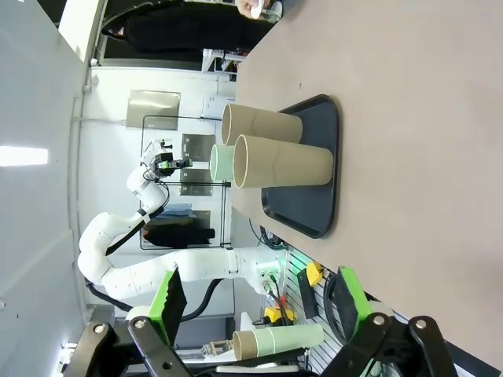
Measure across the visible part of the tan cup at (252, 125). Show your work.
True size: about 17.0 cm
Opposite edges: (222, 125), (302, 125)
Size in pixels = 302 - 222 = 80 px
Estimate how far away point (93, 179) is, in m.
3.94
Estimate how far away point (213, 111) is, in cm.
436.7
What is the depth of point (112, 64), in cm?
397.3
